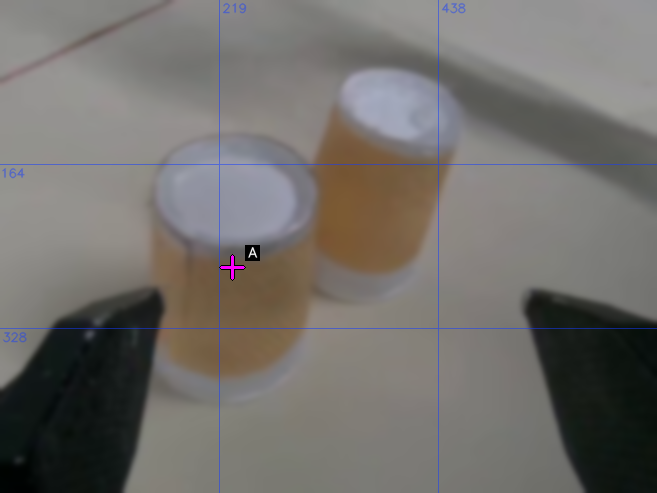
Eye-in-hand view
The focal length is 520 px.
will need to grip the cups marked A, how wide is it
0.054 meters

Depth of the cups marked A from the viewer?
0.162 meters

